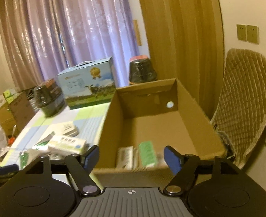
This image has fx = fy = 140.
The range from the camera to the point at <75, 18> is 1.255 meters.
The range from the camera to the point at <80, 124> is 0.564 meters.
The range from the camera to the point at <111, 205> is 0.046 meters.
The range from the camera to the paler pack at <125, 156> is 0.340 meters.
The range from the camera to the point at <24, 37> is 1.228 meters.
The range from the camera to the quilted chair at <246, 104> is 0.538 meters.
